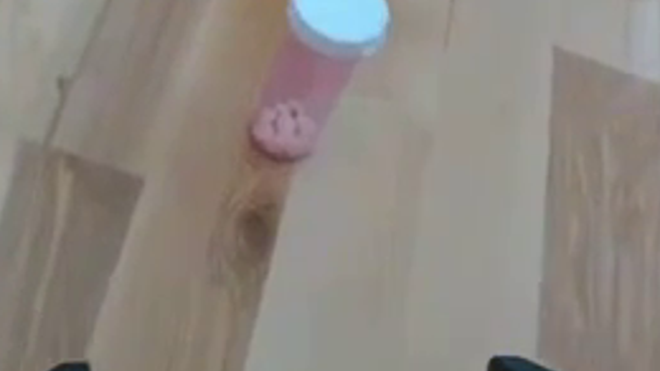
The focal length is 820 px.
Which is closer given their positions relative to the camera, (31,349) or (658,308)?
(31,349)

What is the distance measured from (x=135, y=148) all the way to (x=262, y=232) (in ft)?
0.157

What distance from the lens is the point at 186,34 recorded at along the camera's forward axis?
285 millimetres

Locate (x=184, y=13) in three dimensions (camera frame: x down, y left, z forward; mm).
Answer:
(-60, 52, 290)

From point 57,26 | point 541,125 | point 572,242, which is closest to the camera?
point 57,26

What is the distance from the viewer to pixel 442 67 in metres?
0.316

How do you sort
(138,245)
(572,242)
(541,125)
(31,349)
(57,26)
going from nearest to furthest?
(31,349) → (138,245) → (57,26) → (572,242) → (541,125)

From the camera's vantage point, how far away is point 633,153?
12.73 inches

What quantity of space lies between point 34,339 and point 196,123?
90 mm

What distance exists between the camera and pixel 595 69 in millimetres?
341

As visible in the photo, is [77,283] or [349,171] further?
[349,171]

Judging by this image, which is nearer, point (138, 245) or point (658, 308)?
point (138, 245)

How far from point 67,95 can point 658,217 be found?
0.690ft

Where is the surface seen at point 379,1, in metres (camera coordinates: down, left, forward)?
(-0.050, -0.012, 0.232)

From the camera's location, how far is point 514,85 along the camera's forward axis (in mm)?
323

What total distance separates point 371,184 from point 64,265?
105mm

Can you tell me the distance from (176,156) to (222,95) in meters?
0.030

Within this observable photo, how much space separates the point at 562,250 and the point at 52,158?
0.171 m

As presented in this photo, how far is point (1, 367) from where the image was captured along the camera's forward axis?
20.6 centimetres

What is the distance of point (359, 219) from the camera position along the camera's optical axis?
0.880ft

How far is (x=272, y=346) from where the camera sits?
0.235m

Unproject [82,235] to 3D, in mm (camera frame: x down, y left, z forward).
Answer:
(14, 73, 234)

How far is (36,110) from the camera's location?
25.0 cm
